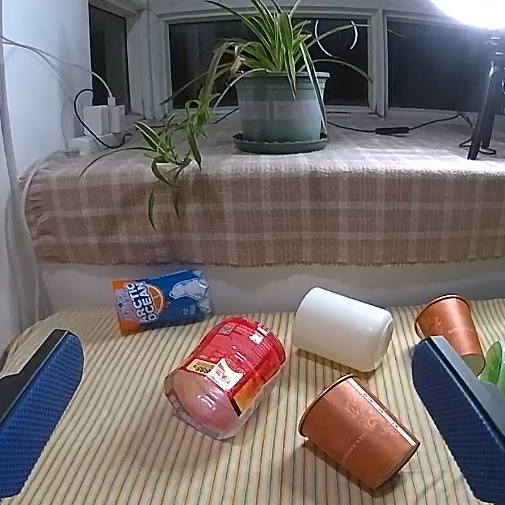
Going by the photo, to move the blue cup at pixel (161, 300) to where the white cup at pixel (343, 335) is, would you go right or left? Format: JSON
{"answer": "right"}
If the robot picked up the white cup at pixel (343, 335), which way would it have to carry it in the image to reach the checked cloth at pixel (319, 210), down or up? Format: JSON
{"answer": "up"}
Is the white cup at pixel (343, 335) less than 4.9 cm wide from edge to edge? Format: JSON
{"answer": false}
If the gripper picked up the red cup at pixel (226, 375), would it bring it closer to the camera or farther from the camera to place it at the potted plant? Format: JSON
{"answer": "farther"}
